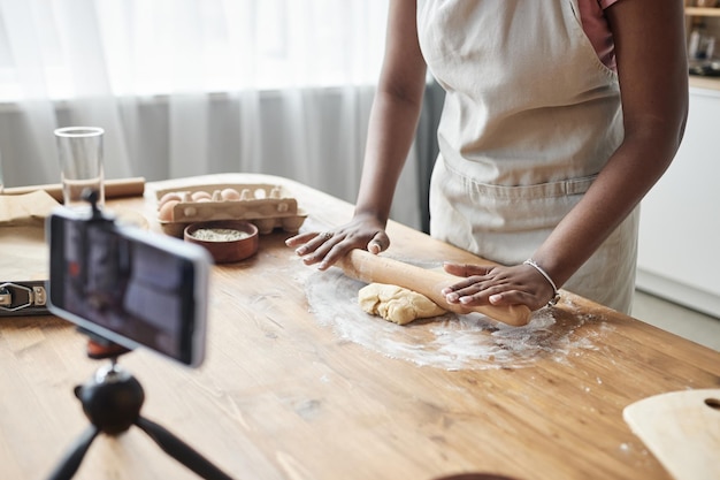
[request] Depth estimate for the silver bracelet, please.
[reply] 1.51 m.
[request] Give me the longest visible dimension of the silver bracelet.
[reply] Around 0.07 m long.
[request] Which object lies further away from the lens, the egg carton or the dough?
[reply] Probably the egg carton.
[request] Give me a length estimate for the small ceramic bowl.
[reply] Probably 0.11 m.
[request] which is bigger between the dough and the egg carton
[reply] In real life, the egg carton.
